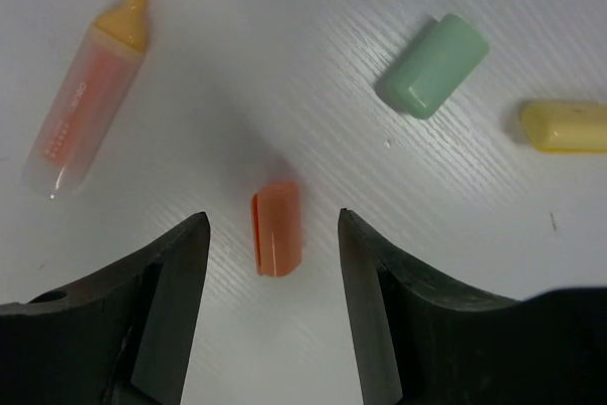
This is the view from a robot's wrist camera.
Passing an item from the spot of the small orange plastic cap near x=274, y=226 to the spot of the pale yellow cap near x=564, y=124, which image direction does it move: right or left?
Right.

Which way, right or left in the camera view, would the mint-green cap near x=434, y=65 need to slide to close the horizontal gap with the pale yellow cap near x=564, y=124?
Right.

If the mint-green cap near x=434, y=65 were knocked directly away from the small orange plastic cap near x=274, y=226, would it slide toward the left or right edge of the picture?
Right.

